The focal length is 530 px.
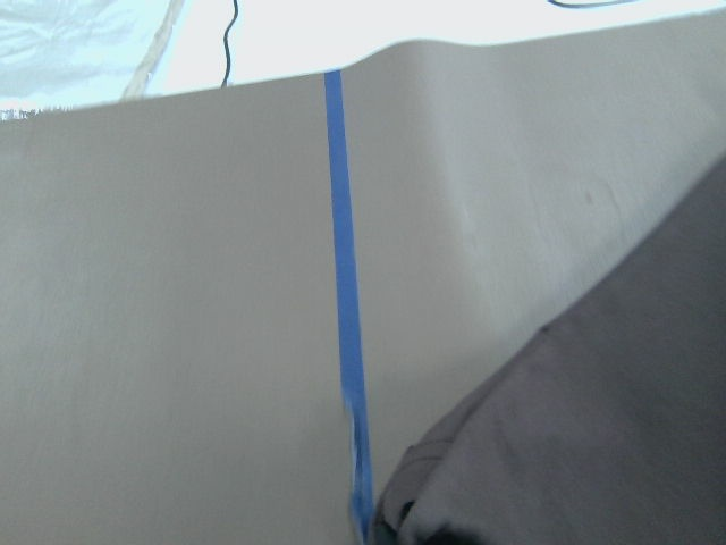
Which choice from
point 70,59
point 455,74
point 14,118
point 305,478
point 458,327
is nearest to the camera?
point 305,478

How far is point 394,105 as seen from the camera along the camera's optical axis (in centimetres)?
30.6

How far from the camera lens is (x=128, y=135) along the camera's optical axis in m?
0.320

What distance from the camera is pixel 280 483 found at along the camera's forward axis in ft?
0.696

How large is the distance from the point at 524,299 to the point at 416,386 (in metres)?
0.063

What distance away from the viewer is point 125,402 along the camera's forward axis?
0.237m

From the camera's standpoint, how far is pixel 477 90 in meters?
0.304

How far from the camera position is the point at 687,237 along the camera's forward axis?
0.238 m

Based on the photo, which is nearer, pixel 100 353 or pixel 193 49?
pixel 100 353

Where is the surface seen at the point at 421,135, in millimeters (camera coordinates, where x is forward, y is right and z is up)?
(292, 32, 77)

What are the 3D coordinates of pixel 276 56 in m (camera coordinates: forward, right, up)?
(0.501, -0.083, 0.208)

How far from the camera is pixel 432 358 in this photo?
0.230m

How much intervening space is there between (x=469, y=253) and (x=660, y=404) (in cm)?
10.1

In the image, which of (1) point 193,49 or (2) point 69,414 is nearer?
(2) point 69,414

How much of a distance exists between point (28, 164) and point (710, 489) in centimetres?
38.2

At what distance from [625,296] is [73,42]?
0.555m

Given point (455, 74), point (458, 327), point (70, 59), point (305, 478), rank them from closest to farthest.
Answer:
point (305, 478)
point (458, 327)
point (455, 74)
point (70, 59)

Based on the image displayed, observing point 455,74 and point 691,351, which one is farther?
point 455,74

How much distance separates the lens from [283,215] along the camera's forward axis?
0.909 feet

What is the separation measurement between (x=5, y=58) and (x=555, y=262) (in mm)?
561

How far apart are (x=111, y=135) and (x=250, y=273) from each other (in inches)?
5.57

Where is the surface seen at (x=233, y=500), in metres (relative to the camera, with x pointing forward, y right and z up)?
(0.211, -0.052, -0.090)

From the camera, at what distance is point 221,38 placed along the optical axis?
1.715 feet
